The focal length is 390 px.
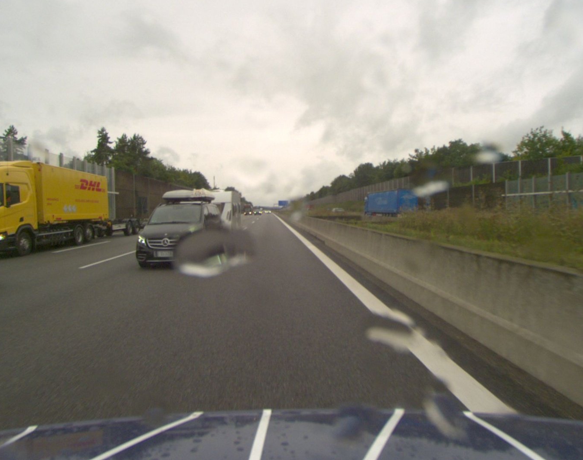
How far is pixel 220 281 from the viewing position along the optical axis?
911 centimetres

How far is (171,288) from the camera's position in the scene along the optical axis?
27.6 feet

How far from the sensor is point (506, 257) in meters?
6.16

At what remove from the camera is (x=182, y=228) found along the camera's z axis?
10.7 m

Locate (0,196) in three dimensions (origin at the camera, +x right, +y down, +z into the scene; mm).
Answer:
(-12636, -1459, 16104)

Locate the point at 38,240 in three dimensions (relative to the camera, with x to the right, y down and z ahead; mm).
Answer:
(-10951, 476, 16207)

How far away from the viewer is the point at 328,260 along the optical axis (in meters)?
12.0

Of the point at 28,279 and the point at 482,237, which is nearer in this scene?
the point at 482,237

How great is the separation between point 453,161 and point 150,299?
79.0 metres

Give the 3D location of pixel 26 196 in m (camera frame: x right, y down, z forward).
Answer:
(-11.06, -1.41, 15.54)

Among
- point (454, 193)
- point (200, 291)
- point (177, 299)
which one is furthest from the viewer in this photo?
point (454, 193)

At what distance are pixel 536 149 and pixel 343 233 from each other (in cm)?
6731

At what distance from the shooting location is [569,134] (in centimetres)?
6613

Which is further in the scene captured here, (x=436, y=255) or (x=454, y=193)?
(x=454, y=193)

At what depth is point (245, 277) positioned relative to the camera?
31.2ft

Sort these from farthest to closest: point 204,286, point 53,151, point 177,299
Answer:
point 53,151 → point 204,286 → point 177,299

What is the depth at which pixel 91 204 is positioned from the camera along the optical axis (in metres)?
21.4

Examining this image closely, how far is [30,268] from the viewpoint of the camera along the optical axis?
12.3 meters

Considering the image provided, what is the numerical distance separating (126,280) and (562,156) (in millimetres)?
69267

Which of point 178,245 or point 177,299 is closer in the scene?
point 177,299

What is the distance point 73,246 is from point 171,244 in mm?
12255

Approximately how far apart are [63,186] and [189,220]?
878 centimetres

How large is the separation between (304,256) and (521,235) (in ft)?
23.5
